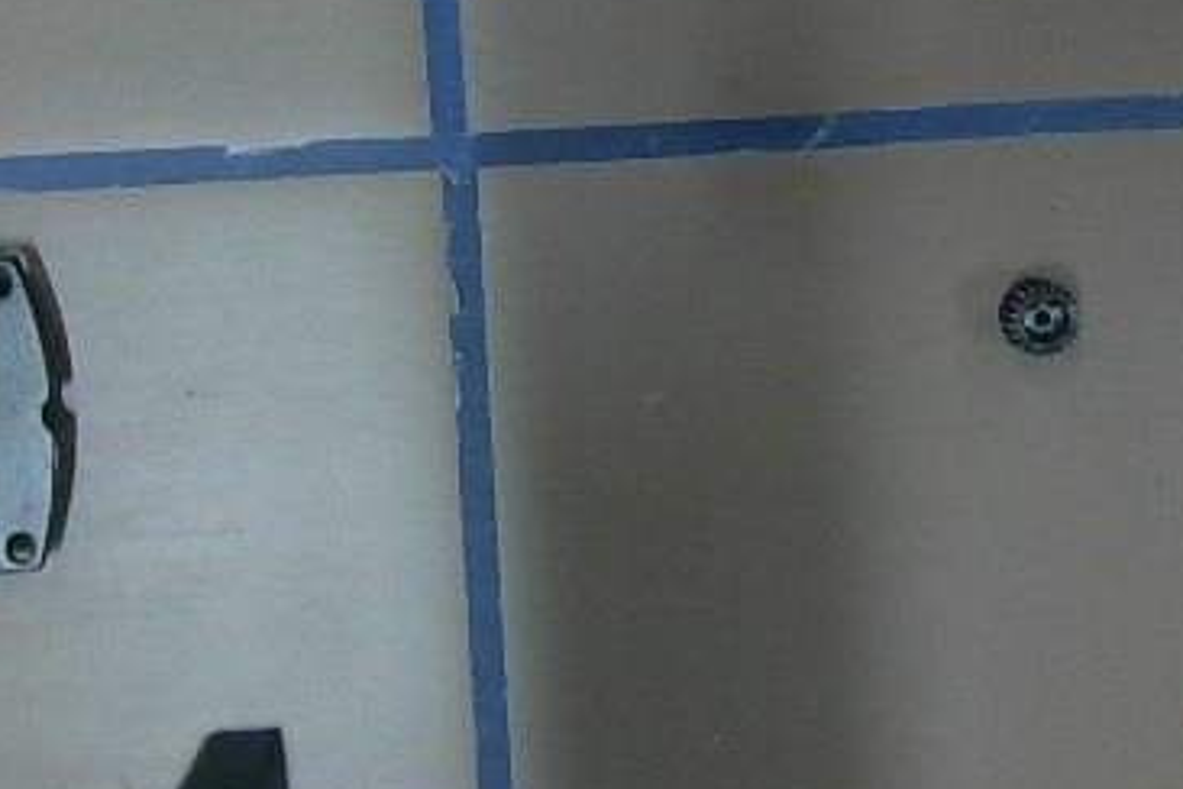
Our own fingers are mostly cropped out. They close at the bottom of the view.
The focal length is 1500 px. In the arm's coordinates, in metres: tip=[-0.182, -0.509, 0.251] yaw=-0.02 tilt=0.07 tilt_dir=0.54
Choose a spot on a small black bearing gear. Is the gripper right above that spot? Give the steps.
Small black bearing gear: at (1039, 308)
Going straight down, the gripper lands at: (615, 347)
Offset right in the image ≈ 0.123 m
Offset up in the image ≈ 0.007 m
Image right, in the arm's axes = (cos(yaw), sin(yaw)) = (cos(-0.02), sin(-0.02)) = (1.000, -0.020)
Image up, in the arm's axes = (-sin(yaw), cos(yaw)) = (0.020, 1.000)
Move = offset right × image right + offset up × image up = 0.123 × (1.000, -0.020) + 0.007 × (0.020, 1.000) = (0.123, 0.005) m
Goal = tip + move = (-0.182, -0.509) + (0.123, 0.005) = (-0.059, -0.504) m
Distance to move = √(0.123² + 0.005²) = 0.123 m
Lined up (within 0.02 m)? 0.123 ≥ 0.02, so no
